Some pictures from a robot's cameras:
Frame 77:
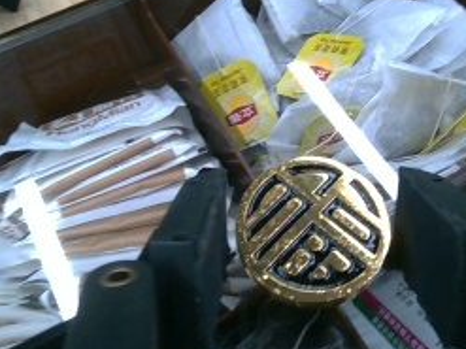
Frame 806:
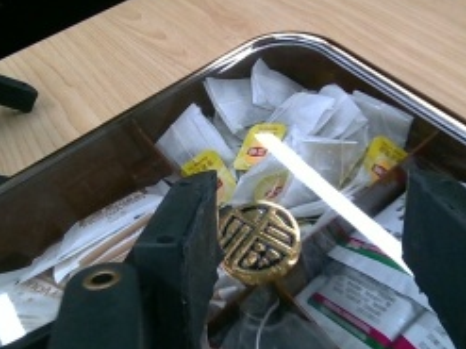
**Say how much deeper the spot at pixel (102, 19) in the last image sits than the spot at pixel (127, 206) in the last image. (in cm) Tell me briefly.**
18.1 cm farther.

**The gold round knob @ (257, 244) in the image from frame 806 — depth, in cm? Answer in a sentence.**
I'd say 15.3 cm.

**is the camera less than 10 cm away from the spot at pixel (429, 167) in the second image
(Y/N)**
N

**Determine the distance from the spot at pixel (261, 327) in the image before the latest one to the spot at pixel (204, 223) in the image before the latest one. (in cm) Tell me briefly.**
Looks like 4.4 cm.

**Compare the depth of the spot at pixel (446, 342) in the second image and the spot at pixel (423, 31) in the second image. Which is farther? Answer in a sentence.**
I'd go with the spot at pixel (423, 31) in the second image.

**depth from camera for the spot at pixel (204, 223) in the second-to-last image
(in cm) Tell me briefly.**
7.9 cm.

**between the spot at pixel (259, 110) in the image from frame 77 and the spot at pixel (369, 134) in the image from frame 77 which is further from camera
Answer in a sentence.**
The spot at pixel (259, 110) in the image from frame 77 is the more distant one.

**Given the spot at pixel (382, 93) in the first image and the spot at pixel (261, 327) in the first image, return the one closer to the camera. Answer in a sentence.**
The spot at pixel (261, 327) in the first image is nearer.

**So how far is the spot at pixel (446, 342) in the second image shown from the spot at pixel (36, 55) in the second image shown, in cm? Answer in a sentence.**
That's roughly 40.5 cm.

